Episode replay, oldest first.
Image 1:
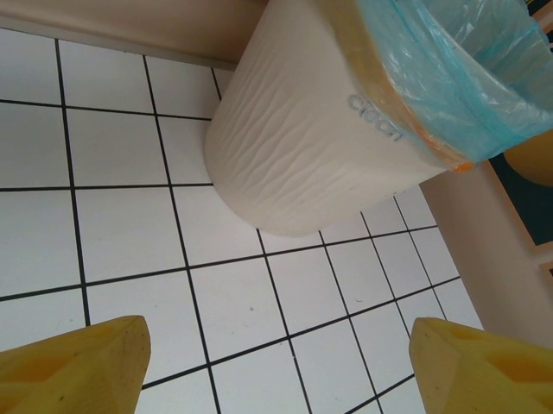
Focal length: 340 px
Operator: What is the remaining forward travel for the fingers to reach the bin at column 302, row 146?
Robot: Estimated 0.222 m.
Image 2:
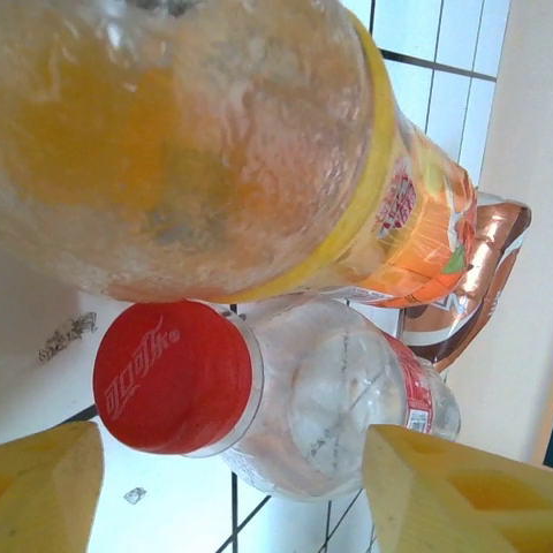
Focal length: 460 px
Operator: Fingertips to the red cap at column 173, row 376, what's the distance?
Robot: 0.023 m from the fingertips.
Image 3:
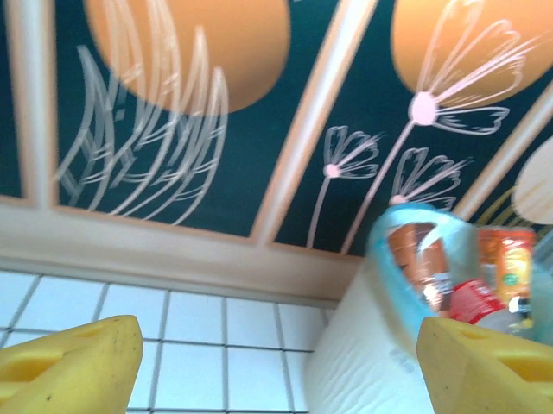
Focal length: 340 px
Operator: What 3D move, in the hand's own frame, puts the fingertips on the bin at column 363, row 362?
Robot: 0.100 m to the right, 0.262 m down and 0.205 m forward, relative to the hand.
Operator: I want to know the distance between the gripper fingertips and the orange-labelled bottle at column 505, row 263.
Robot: About 0.442 m from the orange-labelled bottle at column 505, row 263.
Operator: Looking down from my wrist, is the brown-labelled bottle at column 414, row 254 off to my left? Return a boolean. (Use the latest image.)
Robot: False
